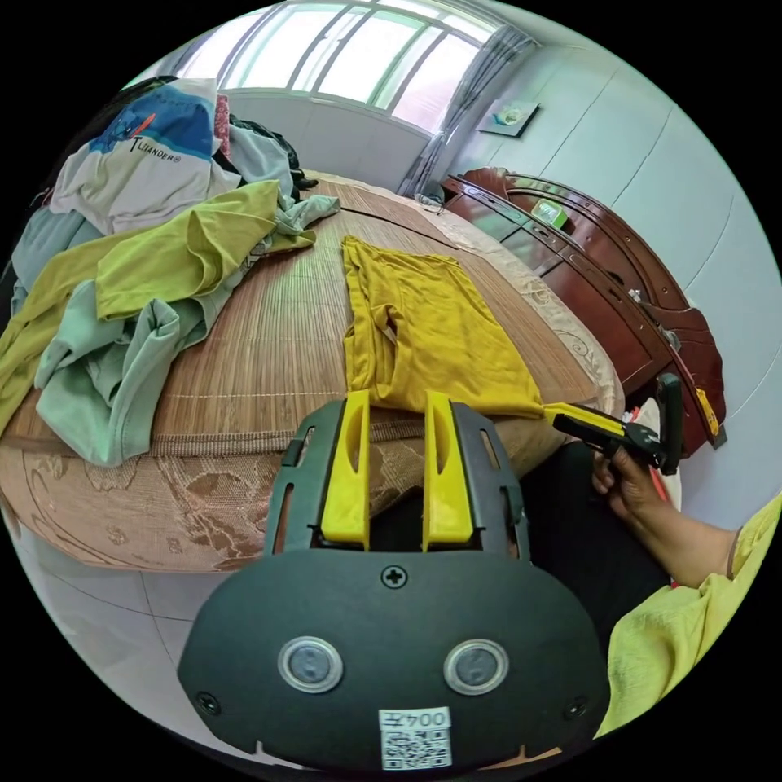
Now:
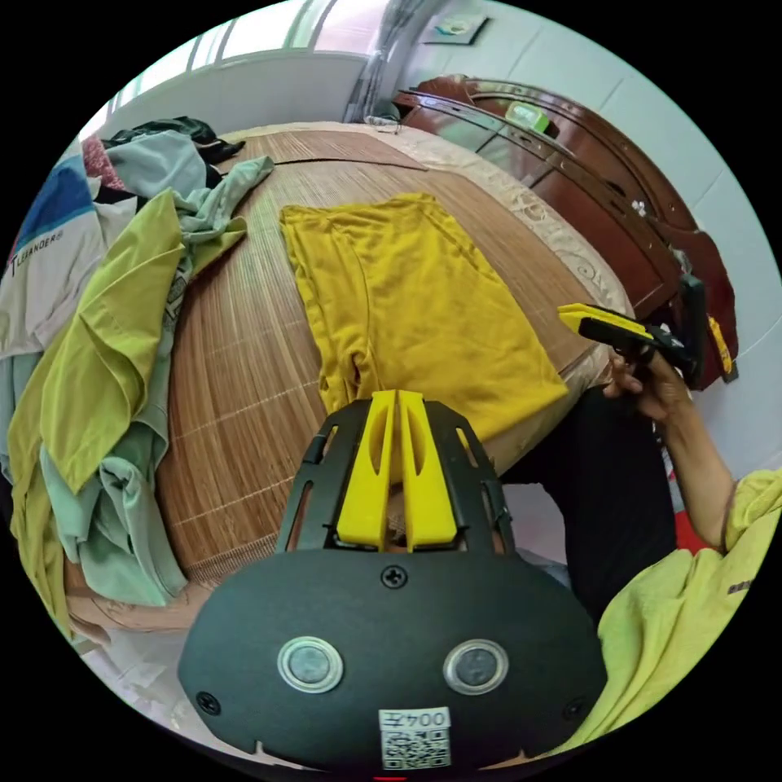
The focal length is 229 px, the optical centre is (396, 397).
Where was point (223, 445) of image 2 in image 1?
[255, 355]
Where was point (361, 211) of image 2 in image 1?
[402, 256]
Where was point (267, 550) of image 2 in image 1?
[256, 447]
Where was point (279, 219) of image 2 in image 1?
[341, 242]
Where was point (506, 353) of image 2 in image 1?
[498, 368]
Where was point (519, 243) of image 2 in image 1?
[522, 315]
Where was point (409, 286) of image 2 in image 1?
[429, 311]
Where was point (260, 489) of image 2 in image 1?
[273, 394]
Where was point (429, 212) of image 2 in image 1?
[452, 270]
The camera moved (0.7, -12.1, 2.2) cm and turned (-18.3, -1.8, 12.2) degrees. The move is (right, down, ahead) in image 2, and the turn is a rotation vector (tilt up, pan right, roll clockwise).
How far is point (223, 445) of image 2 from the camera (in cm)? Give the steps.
Same point in image 1: (255, 355)
Lens distortion: too large to triangulate
Depth by eye ≈ 17.4 cm
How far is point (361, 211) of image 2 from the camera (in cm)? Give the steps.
Same point in image 1: (402, 256)
Lens distortion: too large to triangulate
Depth by eye ≈ 32.6 cm
